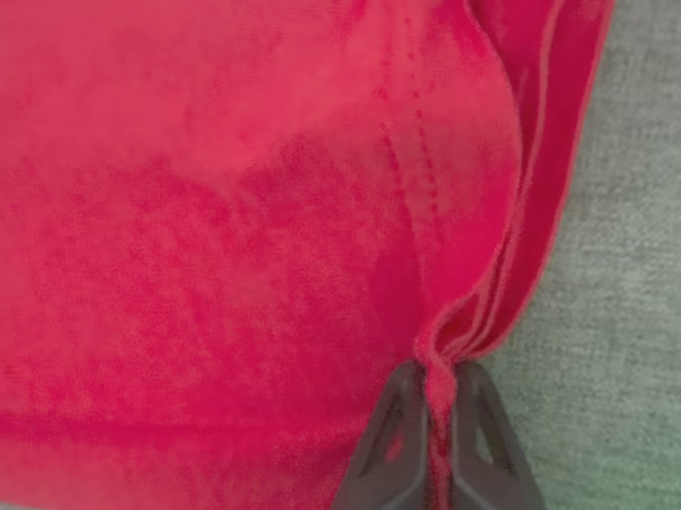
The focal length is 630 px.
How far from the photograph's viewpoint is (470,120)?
0.288ft

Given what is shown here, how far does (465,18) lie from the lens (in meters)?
0.09

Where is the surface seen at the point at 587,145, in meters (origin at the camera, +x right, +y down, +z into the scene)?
(0.036, -0.016, 0.089)

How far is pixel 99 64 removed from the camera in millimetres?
110

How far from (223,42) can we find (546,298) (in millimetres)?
65

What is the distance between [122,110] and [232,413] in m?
0.05

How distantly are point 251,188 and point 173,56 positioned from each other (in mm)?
27

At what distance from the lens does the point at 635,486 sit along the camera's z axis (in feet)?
0.27

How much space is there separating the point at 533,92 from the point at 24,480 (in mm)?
103

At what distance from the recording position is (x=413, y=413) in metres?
0.08

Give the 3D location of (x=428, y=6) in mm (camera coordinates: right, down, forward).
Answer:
(13, -36, 91)

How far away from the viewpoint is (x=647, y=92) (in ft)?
0.29

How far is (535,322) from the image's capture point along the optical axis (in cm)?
8.9

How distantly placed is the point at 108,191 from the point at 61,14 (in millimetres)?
33

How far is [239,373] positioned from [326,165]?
0.04 m

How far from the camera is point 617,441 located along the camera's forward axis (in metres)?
0.08

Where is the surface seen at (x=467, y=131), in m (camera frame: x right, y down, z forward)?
(0.018, -0.017, 0.088)

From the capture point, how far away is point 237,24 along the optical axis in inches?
4.10
